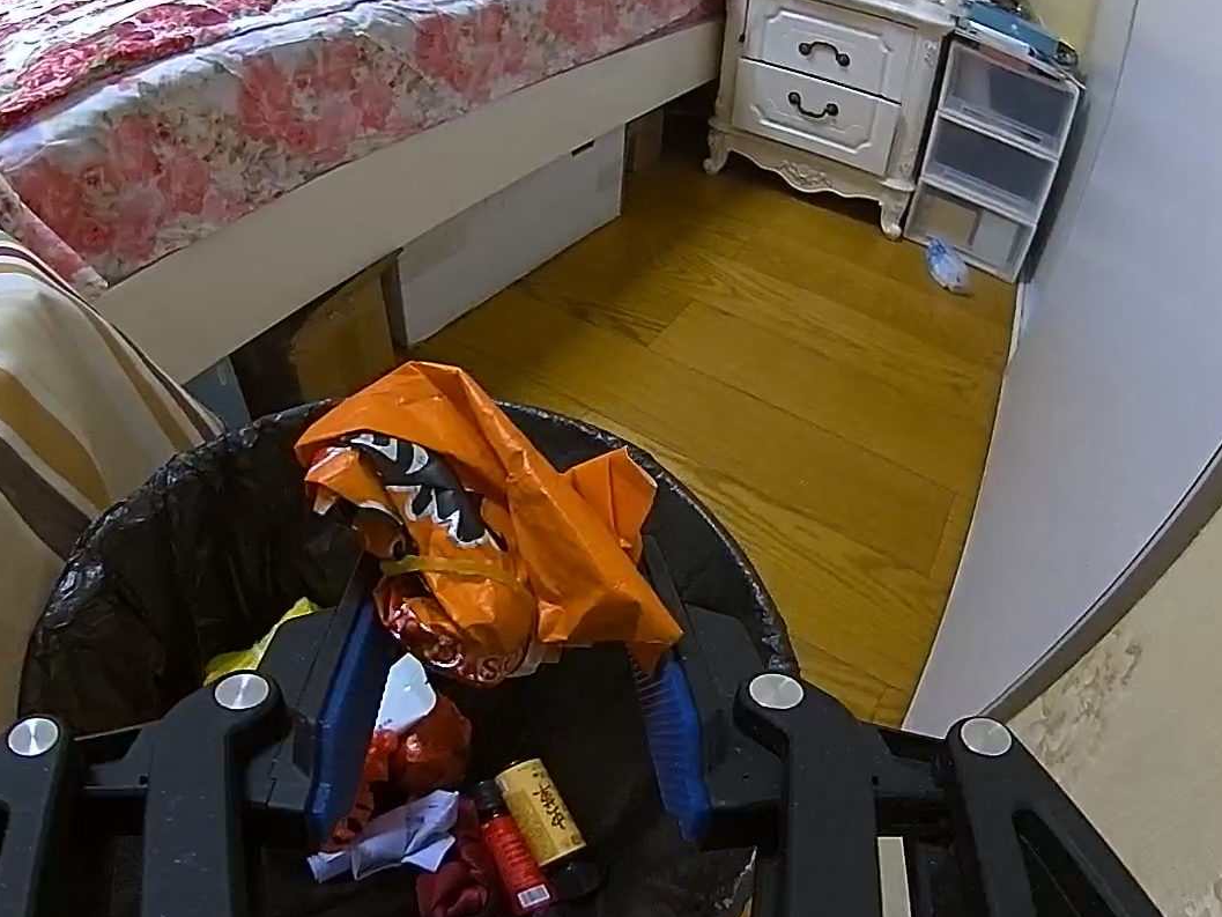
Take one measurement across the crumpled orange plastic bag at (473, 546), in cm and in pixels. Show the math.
True span: about 4.3 cm
Edge pixels: (378, 606), (624, 453)
Apparent span = sqrt((624 - 378)^2 + (606 - 453)^2) = 290 px
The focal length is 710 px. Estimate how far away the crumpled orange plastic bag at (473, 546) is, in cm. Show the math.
Depth = focal length * true span / apparent span = 710 * 4.3 / 290 = 10.5 cm
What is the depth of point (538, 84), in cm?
110.9
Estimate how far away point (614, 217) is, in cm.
156.3
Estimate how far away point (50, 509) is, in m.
0.257
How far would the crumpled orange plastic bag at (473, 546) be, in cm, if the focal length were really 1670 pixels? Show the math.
Depth = focal length * true span / apparent span = 1670 * 4.3 / 290 = 24.8 cm
